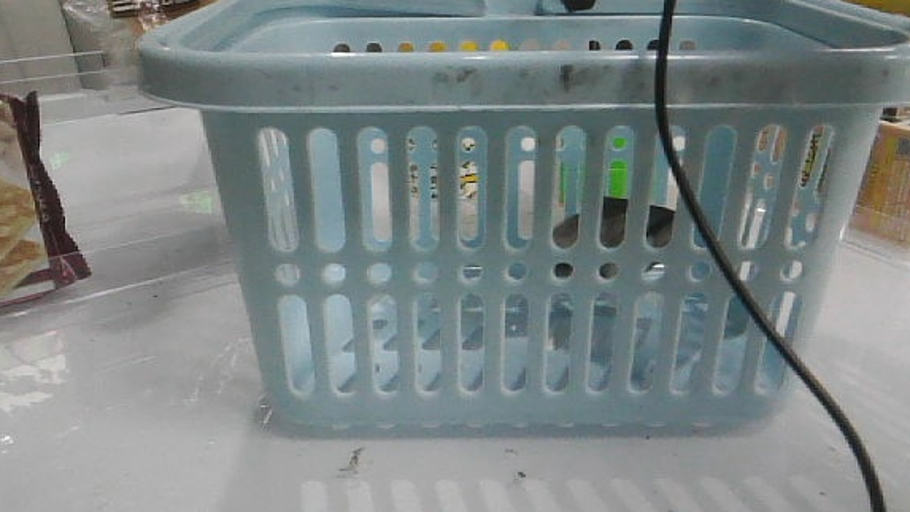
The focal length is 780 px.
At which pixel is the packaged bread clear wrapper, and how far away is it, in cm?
(107, 7), 54.6 cm
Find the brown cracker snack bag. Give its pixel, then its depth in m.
(19, 247), 0.472 m
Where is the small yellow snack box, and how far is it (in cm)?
(894, 190), 53.9 cm
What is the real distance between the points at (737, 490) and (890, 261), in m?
0.290
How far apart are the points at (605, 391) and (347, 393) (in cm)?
11.7
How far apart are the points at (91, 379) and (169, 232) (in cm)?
19.1
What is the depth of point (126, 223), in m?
0.611
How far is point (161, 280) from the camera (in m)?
0.518
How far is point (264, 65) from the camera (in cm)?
26.6
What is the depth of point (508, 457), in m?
0.358
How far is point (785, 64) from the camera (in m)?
0.269
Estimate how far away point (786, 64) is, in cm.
26.9
